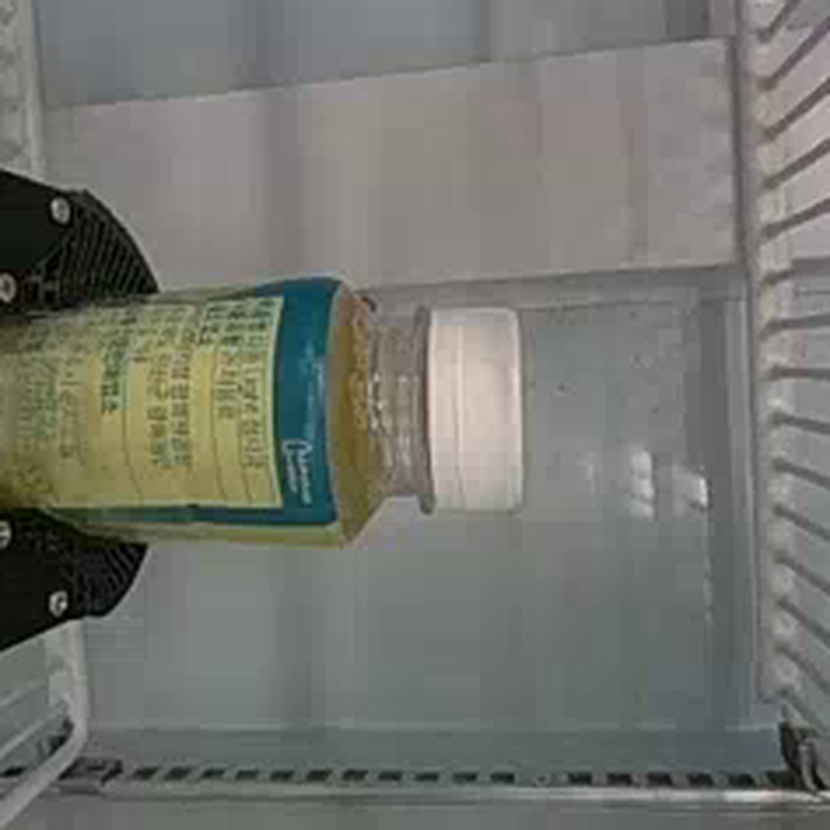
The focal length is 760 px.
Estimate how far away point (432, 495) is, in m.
0.148
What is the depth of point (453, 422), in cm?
14.0
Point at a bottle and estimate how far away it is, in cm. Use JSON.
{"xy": [225, 415], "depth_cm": 13.6}
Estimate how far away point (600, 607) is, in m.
0.305
